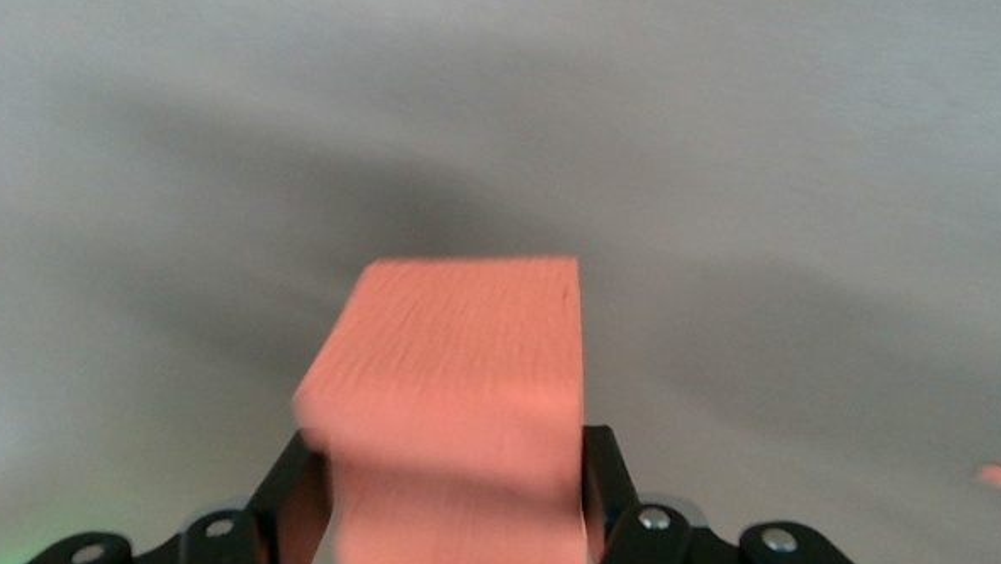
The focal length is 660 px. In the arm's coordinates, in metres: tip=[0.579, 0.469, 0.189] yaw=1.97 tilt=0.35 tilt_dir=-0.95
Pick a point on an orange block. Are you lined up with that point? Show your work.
Orange block: at (460, 383)
Going straight down, the gripper lands at: (454, 454)
Offset right in the picture ≈ 0.009 m
Offset up in the picture ≈ 0.027 m
Picture right, in the arm's axes = (cos(yaw), sin(yaw)) = (cos(1.97), sin(1.97)) = (-0.389, 0.921)
Picture up, in the arm's axes = (-sin(yaw), cos(yaw)) = (-0.921, -0.389)
Move = offset right * picture right + offset up * picture up = 0.009 * (-0.389, 0.921) + 0.027 * (-0.921, -0.389) = (-0.028, -0.002) m
Target = tip + move = (0.579, 0.469) + (-0.028, -0.002) = (0.551, 0.467) m
Distance to move = sqrt((-0.028)^2 + (-0.002)^2) = 0.028 m
Lined up (within 0.02 m)? 0.028 >= 0.02, so no
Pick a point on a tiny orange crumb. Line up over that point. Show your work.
Tiny orange crumb: at (998, 474)
Going straight down, the gripper lands at: (454, 454)
Offset right in the picture ≈ 0.189 m
Offset up in the picture ≈ -0.089 m
Picture right, in the arm's axes = (cos(yaw), sin(yaw)) = (cos(1.97), sin(1.97)) = (-0.389, 0.921)
Picture up, in the arm's axes = (-sin(yaw), cos(yaw)) = (-0.921, -0.389)
Move = offset right * picture right + offset up * picture up = 0.189 * (-0.389, 0.921) + (-0.089) * (-0.921, -0.389) = (0.008, 0.209) m
Target = tip + move = (0.579, 0.469) + (0.008, 0.209) = (0.587, 0.678) m
Distance to move = sqrt(0.008^2 + 0.209^2) = 0.209 m
Already lined up (within 0.02 m)? 0.209 >= 0.02, so no
